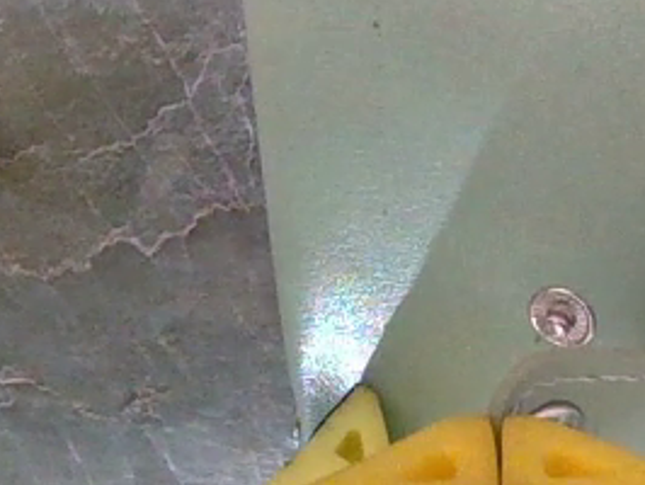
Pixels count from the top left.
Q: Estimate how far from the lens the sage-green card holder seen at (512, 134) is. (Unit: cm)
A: 11.6
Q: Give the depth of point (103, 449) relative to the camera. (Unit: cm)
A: 21.9
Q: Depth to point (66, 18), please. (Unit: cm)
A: 16.8
